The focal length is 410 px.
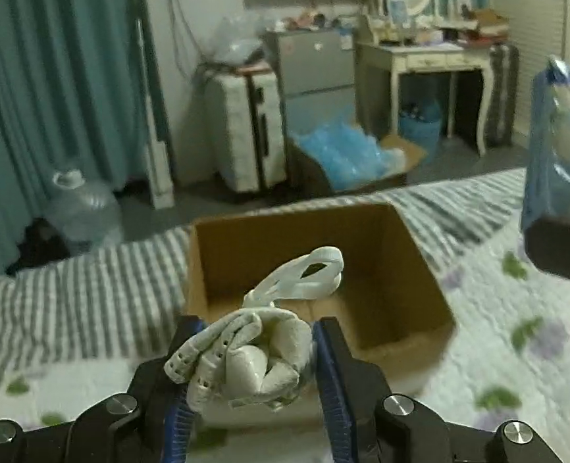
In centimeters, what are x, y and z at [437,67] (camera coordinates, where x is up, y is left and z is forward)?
(85.5, -81.4, 191.4)

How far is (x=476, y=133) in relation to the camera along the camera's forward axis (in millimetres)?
2257

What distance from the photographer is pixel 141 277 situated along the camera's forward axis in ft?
1.645

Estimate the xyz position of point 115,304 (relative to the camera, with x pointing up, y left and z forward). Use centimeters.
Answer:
(-9.1, 20.8, 46.5)

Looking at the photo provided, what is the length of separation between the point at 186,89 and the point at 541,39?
2.150m

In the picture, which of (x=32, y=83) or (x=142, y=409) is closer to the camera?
(x=142, y=409)

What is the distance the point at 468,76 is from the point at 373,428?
8.396 ft

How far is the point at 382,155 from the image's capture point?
160.9 cm

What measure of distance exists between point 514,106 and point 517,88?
18.6 centimetres

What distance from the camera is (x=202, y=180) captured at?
221.8 cm

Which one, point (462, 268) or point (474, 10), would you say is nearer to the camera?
point (462, 268)

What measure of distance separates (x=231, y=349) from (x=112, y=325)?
397 mm

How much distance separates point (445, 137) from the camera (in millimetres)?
2452

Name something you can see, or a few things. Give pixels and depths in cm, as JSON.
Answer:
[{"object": "open cardboard box", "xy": [385, 270], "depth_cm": 45.0}, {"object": "quilted bed", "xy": [557, 376], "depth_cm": 33.0}]

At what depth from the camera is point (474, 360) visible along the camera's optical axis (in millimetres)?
380

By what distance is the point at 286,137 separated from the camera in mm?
1845

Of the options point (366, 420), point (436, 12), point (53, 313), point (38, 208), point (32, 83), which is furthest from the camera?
point (436, 12)

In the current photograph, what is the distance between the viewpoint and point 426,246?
0.533 metres
